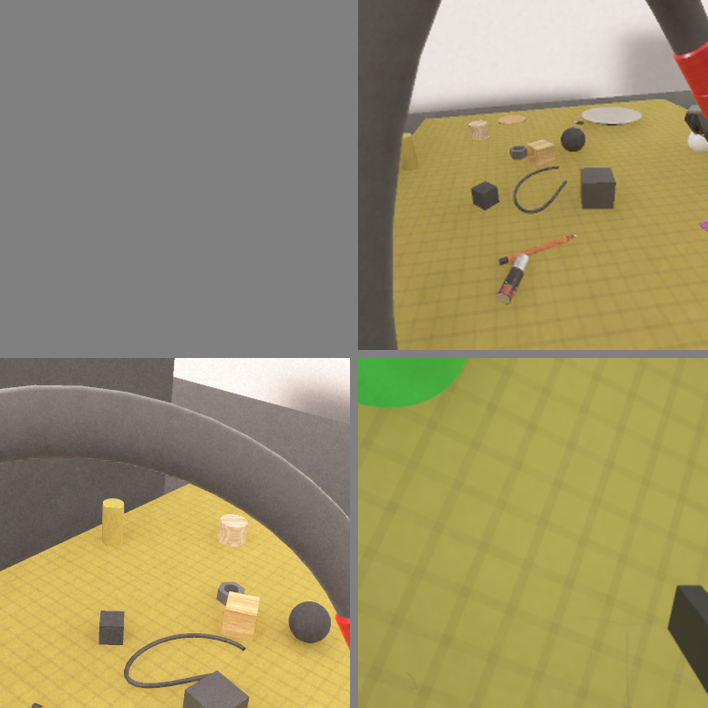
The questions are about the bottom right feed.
<question>Is it the point at (x=549, y=435) or the point at (x=383, y=445) that's farther from the camera?
(A) the point at (x=549, y=435)
(B) the point at (x=383, y=445)</question>
<answer>(A)</answer>
<question>How far is it from the point at (x=684, y=680) over to the point at (x=549, y=435)?
(A) 3.6 inches
(B) 5.6 inches</question>
<answer>(B)</answer>
<question>At what distance from the camera does the point at (x=557, y=653) appear?
(A) 6.9 inches
(B) 3.8 inches
(C) 12.6 inches</question>
<answer>(A)</answer>
<question>Depth estimate for the point at (x=620, y=581), please.
(A) 2.0 inches
(B) 7.6 inches
(C) 4.8 inches
(D) 3.1 inches</question>
<answer>(B)</answer>
